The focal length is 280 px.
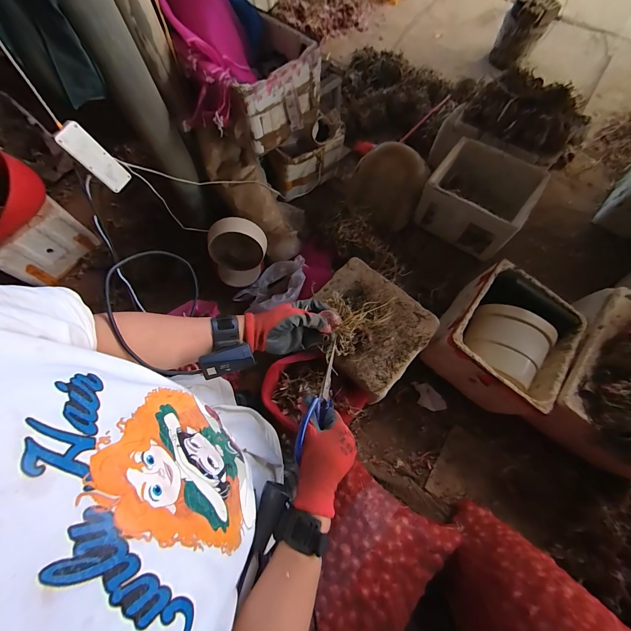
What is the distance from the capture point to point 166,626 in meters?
0.18

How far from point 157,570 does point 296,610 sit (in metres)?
0.20

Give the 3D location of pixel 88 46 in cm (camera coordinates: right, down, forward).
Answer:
(-63.1, -74.6, 79.0)

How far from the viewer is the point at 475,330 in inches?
46.38

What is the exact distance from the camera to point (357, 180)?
1.65m

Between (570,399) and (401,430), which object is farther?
(401,430)

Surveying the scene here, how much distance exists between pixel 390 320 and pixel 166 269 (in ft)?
4.11

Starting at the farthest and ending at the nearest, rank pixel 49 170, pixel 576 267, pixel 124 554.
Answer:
pixel 49 170 > pixel 576 267 > pixel 124 554

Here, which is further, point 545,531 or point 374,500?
point 545,531

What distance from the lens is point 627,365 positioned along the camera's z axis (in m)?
1.00

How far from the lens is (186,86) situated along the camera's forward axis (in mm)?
1037

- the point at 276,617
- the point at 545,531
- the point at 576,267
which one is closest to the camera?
the point at 276,617

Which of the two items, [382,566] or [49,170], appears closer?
[382,566]

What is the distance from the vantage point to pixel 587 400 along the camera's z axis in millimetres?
1019

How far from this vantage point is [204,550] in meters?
0.22

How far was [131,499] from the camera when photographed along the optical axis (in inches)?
8.00

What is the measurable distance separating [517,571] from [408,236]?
4.884ft

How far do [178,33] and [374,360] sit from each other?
130.1cm

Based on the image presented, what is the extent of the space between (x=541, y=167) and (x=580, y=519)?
1.63 metres

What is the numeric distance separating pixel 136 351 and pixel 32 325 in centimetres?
12.5

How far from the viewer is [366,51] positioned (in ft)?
6.73

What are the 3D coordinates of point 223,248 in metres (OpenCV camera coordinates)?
(-0.383, -0.280, 1.183)

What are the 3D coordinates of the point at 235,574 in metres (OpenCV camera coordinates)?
(-0.074, 0.241, 0.265)
